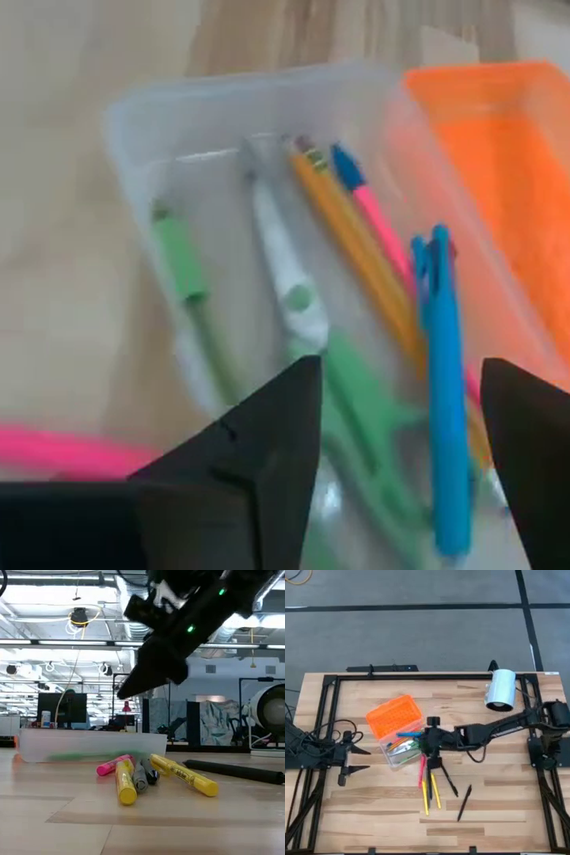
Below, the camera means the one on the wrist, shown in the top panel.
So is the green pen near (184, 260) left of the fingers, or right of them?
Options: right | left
left
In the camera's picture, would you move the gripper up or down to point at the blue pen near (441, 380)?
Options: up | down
down
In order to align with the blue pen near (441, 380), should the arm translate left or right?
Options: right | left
right
